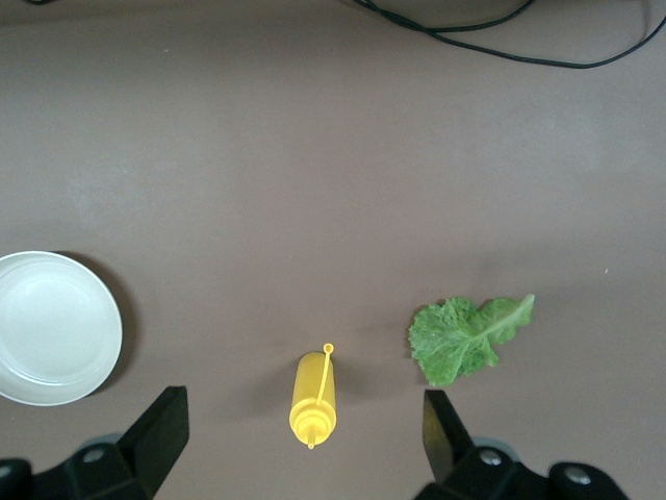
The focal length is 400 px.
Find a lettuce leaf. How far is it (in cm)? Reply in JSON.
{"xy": [463, 336], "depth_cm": 52.9}
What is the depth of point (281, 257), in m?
0.529
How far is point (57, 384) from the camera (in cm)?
52.4
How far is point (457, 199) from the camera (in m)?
0.533
